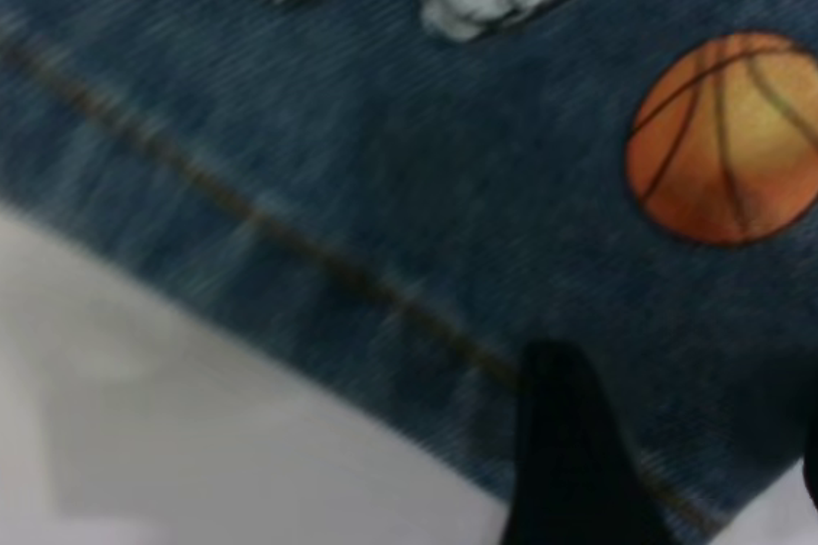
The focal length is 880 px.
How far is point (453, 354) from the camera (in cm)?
12.2
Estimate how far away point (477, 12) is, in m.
0.109
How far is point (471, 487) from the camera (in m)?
0.140
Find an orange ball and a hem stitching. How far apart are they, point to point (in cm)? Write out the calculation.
Orange ball: at (728, 136), depth ≈ 11.7 cm
Hem stitching: at (264, 229), depth ≈ 11.4 cm
Difference in the image plane ≈ 6.2 cm
Depth difference = 11.7 - 11.4 = 0.3 cm
Distance = √(difference in the image plane² + depth difference²) = √(6.2² + 0.3²) = 6.2 cm
